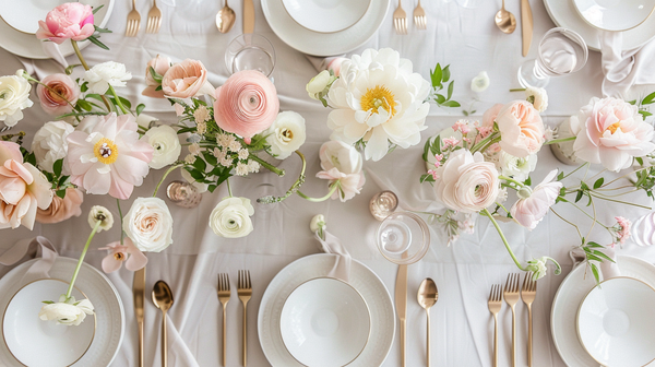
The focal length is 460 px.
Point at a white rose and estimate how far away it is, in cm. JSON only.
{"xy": [149, 224], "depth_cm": 71.1}
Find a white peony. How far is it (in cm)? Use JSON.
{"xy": [378, 103], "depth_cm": 60.2}
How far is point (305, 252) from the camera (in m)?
0.971
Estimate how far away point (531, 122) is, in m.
0.631
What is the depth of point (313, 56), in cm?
97.2
